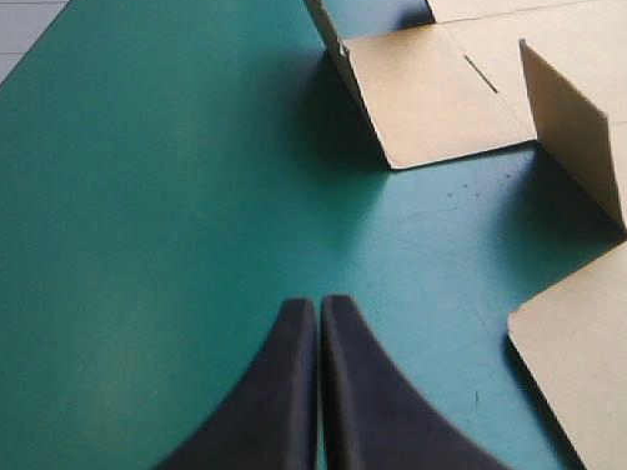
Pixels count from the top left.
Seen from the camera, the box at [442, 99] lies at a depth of 0.459 meters.
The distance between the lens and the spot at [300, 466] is 0.068 meters.
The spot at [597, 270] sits 0.338 meters from the camera.
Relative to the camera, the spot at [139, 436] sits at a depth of 0.285 meters.
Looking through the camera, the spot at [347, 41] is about 0.529 meters away.
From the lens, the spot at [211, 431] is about 0.076 meters away.
